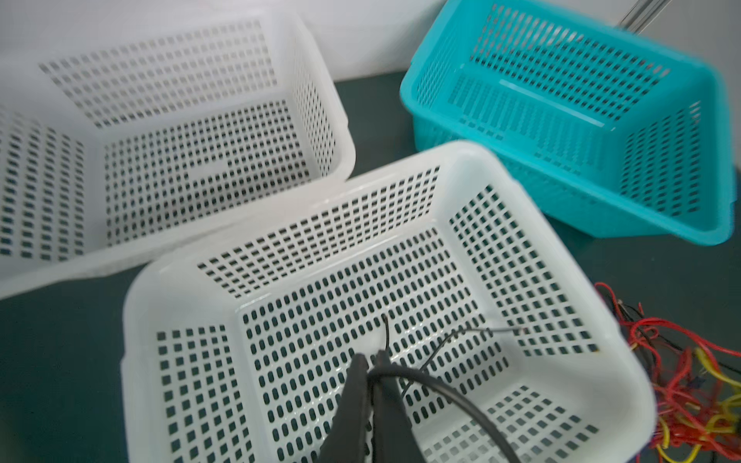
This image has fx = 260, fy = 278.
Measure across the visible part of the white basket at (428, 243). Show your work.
True span: about 37.9 cm
Edge pixels: (126, 302), (603, 302)
Apparent span = 603 - 126 = 477 px
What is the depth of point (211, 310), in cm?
25.8
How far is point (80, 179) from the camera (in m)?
0.319
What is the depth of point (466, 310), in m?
0.305
